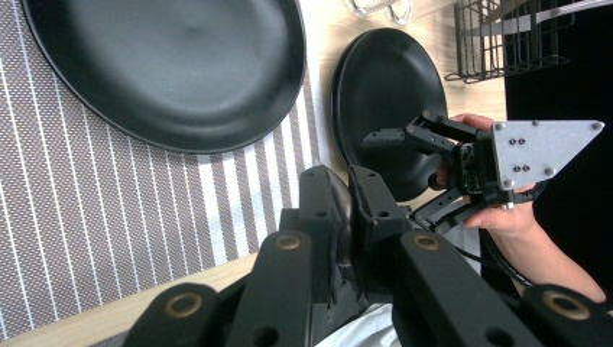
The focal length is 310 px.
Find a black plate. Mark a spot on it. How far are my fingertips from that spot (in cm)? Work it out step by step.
Where the fingertips would meet: pixel (333, 194), depth ≈ 11.4 cm
Black plate: pixel (184, 68), depth ≈ 26.2 cm
Forward = object depth - fingertip depth = 26.2 - 11.4 = 14.8 cm
Right of the fingertips ≈ -11.3 cm
Down from the fingertips ≈ -9.6 cm
Total distance = sqrt(forward^2 + right^2 + down^2) = sqrt(14.8^2 + (-11.3)^2 + (-9.6)^2) = 20.9 cm
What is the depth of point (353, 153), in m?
0.355
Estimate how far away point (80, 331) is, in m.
0.228
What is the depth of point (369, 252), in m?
0.081
